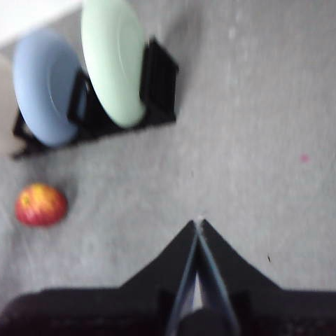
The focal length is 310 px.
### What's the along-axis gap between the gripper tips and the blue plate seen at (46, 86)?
The blue plate seen at (46, 86): 36.0 cm.

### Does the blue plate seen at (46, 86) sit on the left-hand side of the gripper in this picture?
yes

